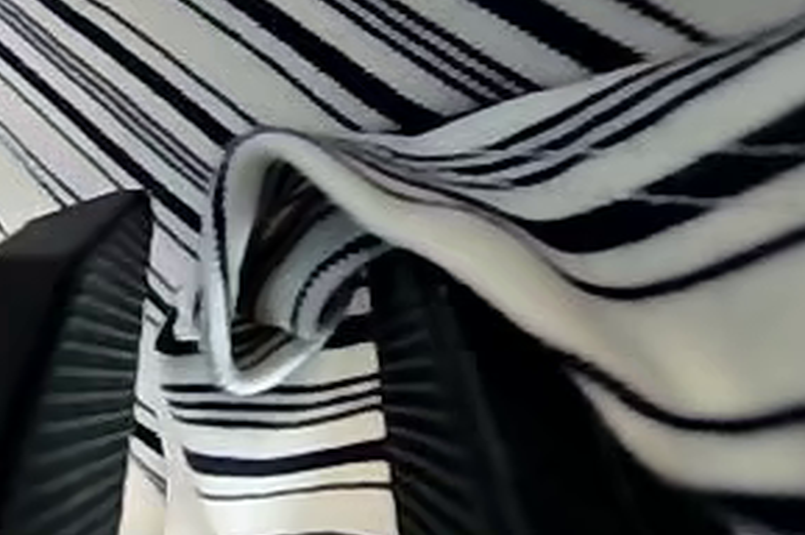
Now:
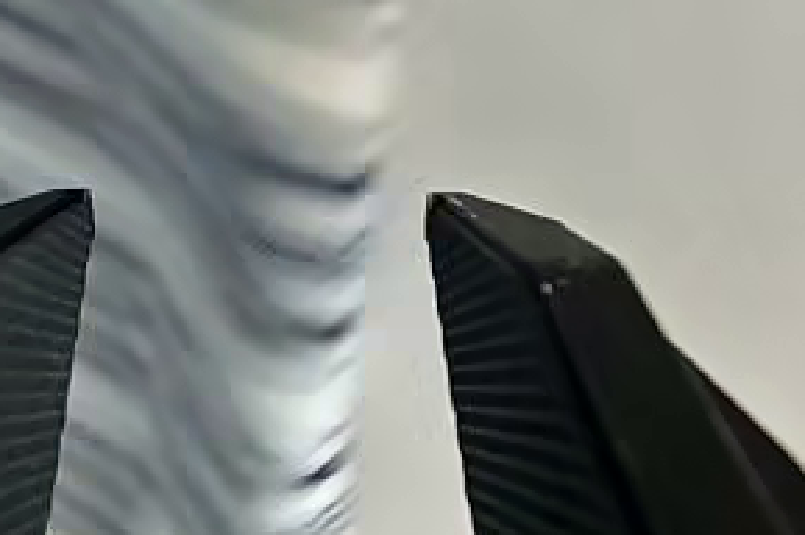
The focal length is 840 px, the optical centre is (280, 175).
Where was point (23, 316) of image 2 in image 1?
on the gripper
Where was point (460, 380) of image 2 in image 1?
on the gripper
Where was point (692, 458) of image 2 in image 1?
on the gripper
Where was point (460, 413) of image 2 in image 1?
on the gripper
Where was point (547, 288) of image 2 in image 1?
on the gripper
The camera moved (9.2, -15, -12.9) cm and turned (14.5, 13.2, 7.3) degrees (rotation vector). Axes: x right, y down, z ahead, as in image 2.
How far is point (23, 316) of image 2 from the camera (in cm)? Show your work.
Match in image 1: it moves with the camera, so can't triangulate
Estimated depth ≈ 7.8 cm
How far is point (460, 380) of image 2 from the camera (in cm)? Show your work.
Match in image 1: it moves with the camera, so can't triangulate
Estimated depth ≈ 8.8 cm
